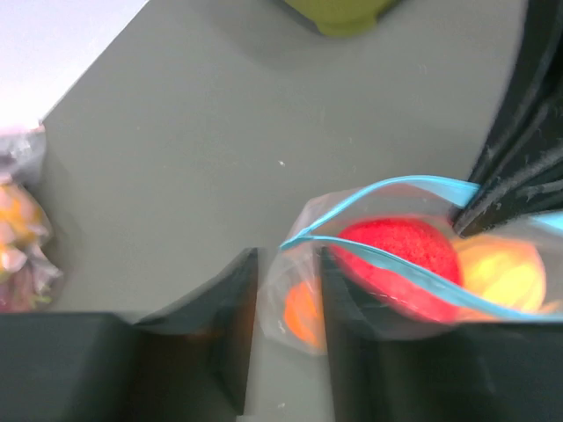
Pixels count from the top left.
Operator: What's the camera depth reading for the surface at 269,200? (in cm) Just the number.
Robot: 37.2
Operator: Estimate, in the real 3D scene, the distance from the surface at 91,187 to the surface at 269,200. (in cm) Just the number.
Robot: 26.2
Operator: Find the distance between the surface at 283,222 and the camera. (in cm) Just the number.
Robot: 35.8
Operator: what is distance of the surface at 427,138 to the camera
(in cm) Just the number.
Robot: 34.0
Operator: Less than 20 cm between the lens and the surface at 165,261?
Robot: no
